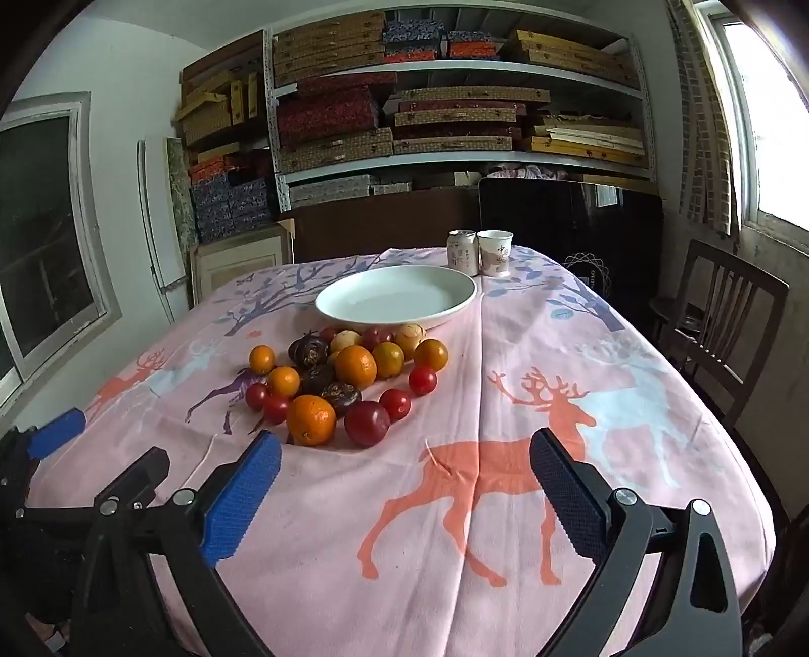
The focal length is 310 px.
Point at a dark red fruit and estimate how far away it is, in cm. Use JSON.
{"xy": [394, 400], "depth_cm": 27.8}
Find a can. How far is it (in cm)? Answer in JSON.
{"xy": [461, 242], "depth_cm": 57.7}
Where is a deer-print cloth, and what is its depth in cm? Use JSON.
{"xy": [422, 544], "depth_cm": 17.1}
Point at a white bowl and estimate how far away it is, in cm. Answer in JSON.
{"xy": [422, 295], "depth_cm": 53.6}
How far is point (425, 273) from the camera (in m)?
0.581
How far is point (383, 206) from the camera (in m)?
1.293
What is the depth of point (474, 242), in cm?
57.9
